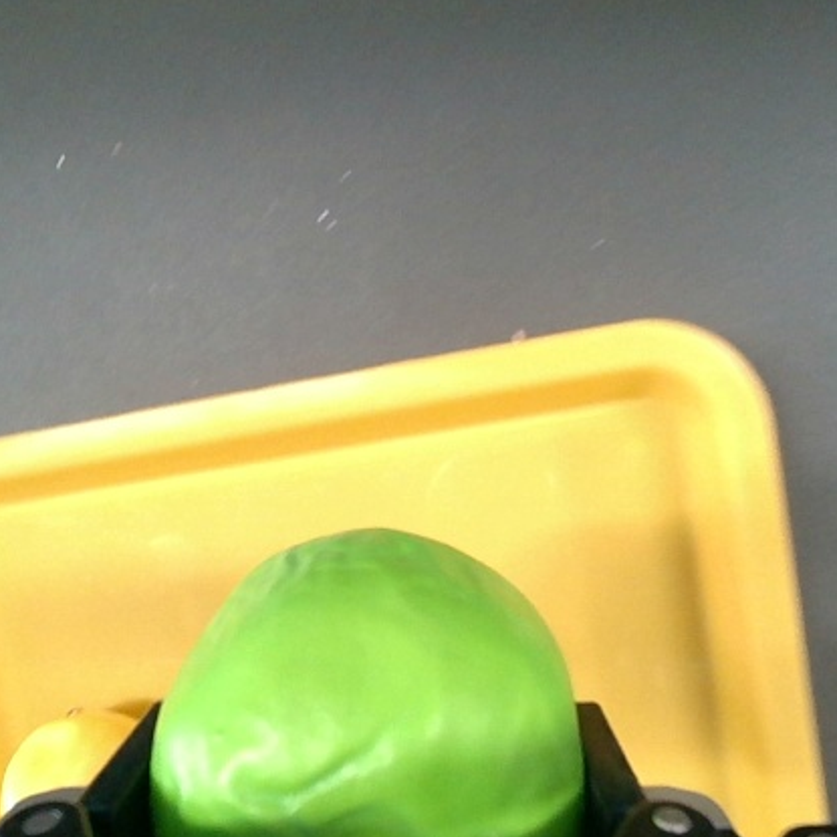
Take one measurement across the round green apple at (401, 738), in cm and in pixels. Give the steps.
Actual size ≈ 6.6 cm
Endpoints: (156, 738), (577, 738)
Size in the image = 577 − 156 = 421 px
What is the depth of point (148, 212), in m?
0.283
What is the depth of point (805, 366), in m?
0.257
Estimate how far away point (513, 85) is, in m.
0.261
